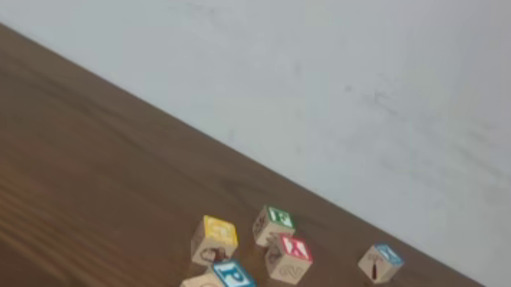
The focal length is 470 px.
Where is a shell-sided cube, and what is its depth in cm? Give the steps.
Pixel: (289, 257)
Endpoints: (280, 280), (296, 239)
Size in pixels = √((296 - 280)² + (280 - 239)²) = 44 px
True size ≈ 4.1 cm
Distance = focal length · true size / size in pixels = 470 · 4.1 / 44 = 43.8 cm
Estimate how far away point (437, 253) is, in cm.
62.9
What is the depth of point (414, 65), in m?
0.539
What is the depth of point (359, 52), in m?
0.546
